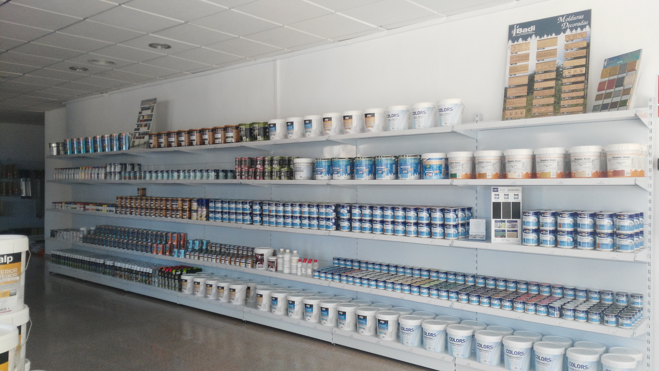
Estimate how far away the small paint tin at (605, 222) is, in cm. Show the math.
Opposite edges: (604, 211), (604, 232)
Real size: about 13.4 cm
Size in pixels = 232 - 211 = 21 px
Focal length: about 490 px
Distance = focal length * real size / size in pixels = 490 * 13.4 / 21 = 312.7 cm
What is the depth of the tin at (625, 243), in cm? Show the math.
Opposite edges: (624, 233), (624, 252)
Real size: about 12.3 cm
Size in pixels = 252 - 233 = 19 px
Distance = focal length * real size / size in pixels = 490 * 12.3 / 19 = 317.2 cm
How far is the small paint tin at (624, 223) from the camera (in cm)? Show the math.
Opposite edges: (624, 212), (624, 232)
Real size: about 13.1 cm
Size in pixels = 232 - 212 = 20 px
Distance = focal length * real size / size in pixels = 490 * 13.1 / 20 = 320.9 cm
